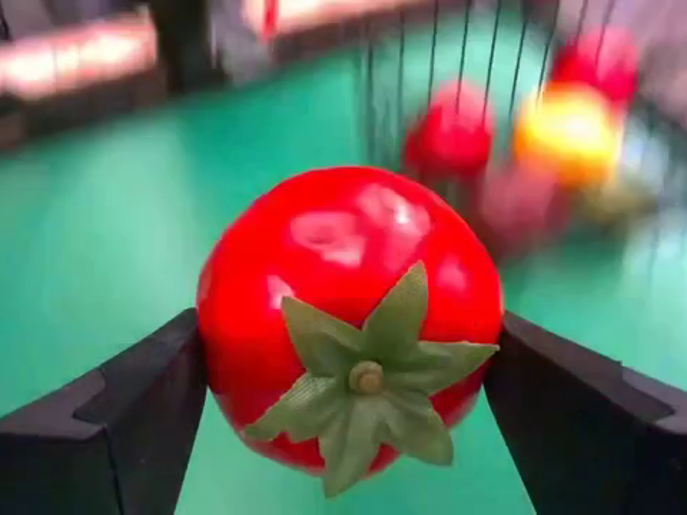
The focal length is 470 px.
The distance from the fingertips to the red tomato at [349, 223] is 0.034 meters.
